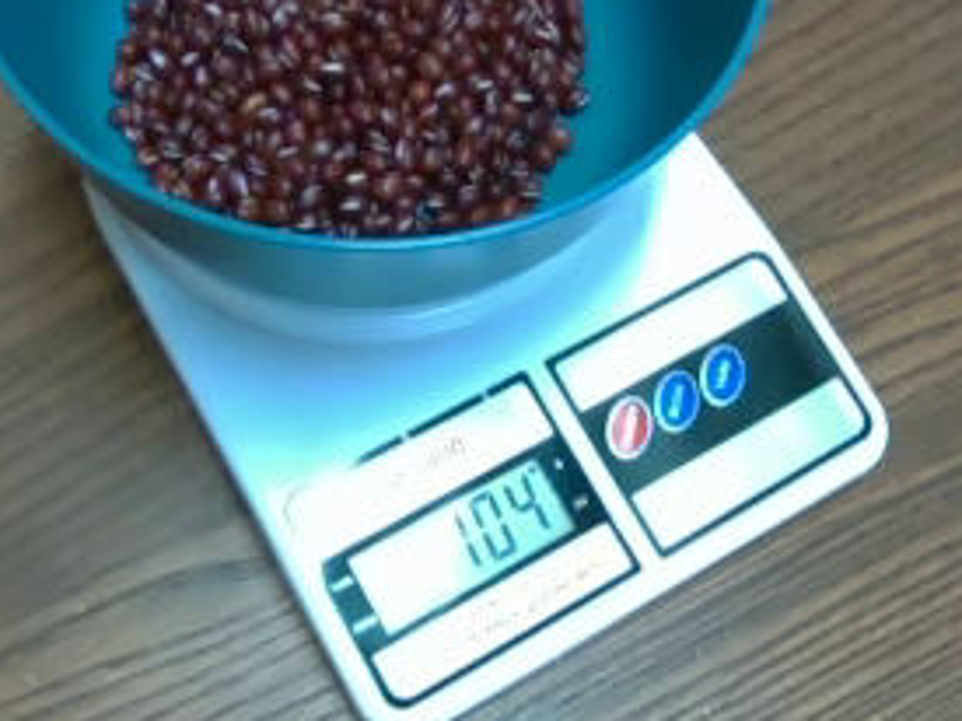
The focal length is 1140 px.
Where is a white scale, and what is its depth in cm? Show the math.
Pixel: (522, 449)
Edges: (235, 478), (744, 199)
Size in the image = √((744 − 235)² + (478 − 199)²) = 580 px
True size ≈ 15.0 cm
Distance from the camera = focal length × true size ÷ size in the image = 1140 × 15.0 ÷ 580 = 29.5 cm
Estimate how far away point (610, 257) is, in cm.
28.9
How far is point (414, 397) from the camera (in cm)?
27.4
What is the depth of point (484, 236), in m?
0.204
